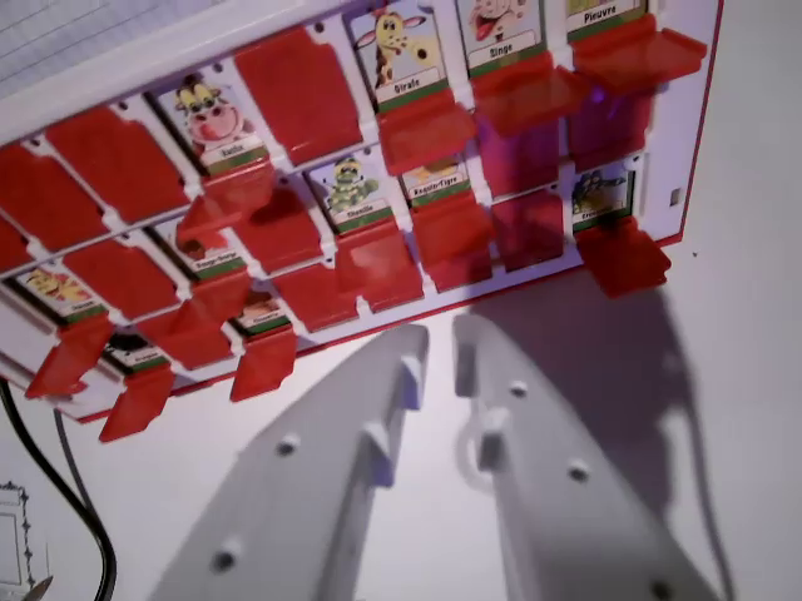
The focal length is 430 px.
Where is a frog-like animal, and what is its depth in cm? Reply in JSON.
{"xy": [352, 189], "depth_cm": 16.2}
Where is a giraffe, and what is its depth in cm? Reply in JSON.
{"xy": [399, 48], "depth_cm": 13.0}
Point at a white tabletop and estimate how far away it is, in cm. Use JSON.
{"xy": [752, 413], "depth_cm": 19.9}
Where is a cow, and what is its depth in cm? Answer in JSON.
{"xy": [207, 120], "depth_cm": 13.8}
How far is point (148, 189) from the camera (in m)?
0.14
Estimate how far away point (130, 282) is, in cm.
16.8
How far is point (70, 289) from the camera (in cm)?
17.6
